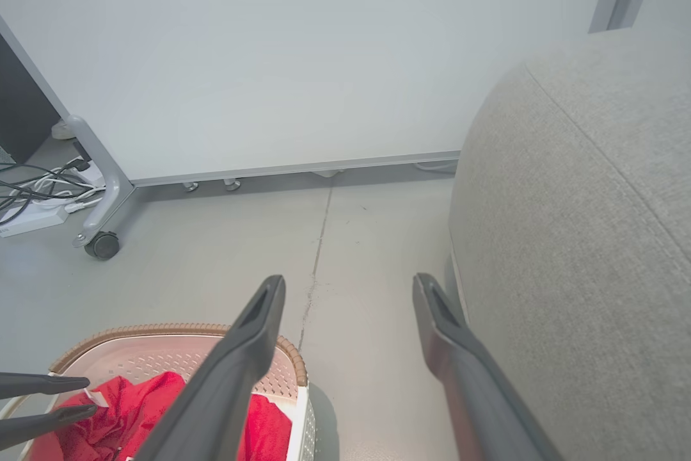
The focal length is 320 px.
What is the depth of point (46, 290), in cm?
65.1
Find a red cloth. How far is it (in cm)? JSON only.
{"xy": [145, 403], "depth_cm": 35.7}
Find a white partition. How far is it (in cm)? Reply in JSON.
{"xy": [318, 84], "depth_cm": 56.4}
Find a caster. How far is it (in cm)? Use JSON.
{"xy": [102, 245], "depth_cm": 67.1}
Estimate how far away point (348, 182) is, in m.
0.766
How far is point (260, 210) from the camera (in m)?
0.735
